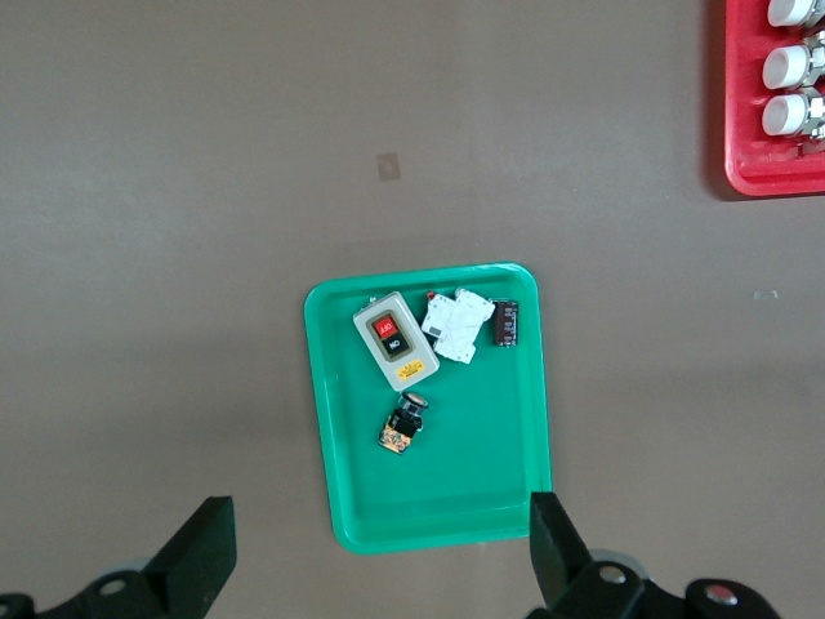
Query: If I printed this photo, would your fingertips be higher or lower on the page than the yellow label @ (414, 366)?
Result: lower
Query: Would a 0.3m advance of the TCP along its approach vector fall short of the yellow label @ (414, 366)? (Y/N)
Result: Y
